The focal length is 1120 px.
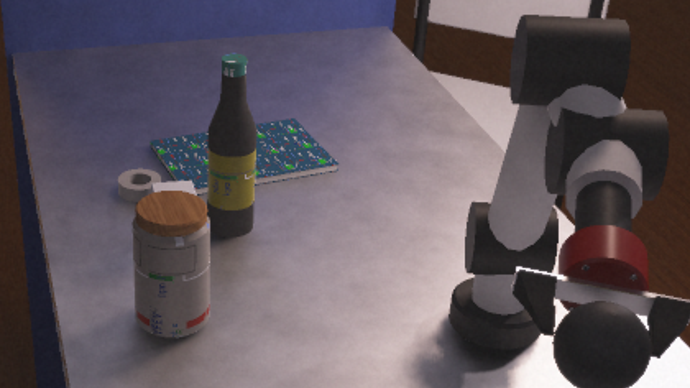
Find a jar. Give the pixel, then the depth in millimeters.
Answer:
(171, 263), 1168 millimeters

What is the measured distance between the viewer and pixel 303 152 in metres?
1.611

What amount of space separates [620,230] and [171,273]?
0.493 meters

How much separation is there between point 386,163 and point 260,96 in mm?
283

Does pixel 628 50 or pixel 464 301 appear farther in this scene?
pixel 464 301

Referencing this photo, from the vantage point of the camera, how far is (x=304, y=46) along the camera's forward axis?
6.505ft

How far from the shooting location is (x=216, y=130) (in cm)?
135.3

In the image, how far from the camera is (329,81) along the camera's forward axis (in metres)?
1.860

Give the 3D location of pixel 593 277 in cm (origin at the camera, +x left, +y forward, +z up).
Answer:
(-18.4, 86.1, -6.3)

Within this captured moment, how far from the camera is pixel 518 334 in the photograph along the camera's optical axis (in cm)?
124.3

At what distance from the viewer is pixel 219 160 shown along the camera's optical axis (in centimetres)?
136.5

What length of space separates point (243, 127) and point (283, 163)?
0.231m

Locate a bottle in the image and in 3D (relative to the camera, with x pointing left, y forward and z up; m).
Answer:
[232, 155], at (0.136, 1.359, 0.047)

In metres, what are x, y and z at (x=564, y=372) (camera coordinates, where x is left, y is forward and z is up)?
(-0.155, 0.812, -0.127)

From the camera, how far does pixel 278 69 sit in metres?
1.889

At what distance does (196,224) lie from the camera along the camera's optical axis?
116.4 centimetres

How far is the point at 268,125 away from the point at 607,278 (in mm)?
889

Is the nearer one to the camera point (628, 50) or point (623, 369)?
point (623, 369)
